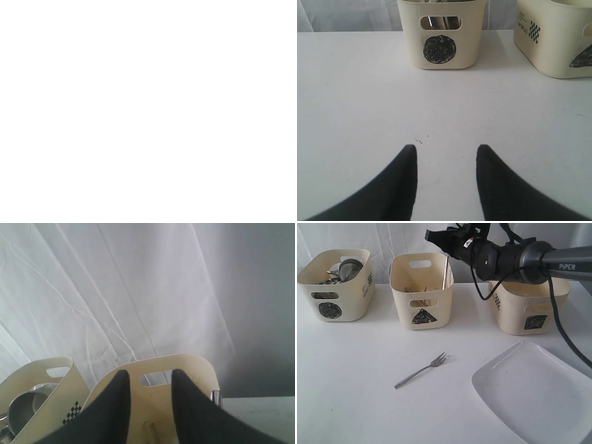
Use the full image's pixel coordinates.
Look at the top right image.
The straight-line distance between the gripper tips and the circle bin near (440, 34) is 356 mm.
